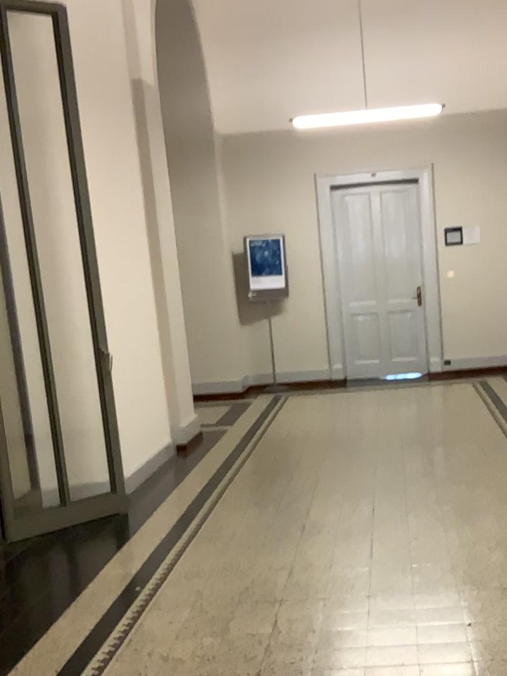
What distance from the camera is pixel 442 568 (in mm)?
4791

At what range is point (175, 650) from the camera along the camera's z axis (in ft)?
13.4

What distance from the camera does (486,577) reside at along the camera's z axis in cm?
460

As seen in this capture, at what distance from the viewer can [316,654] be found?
388cm
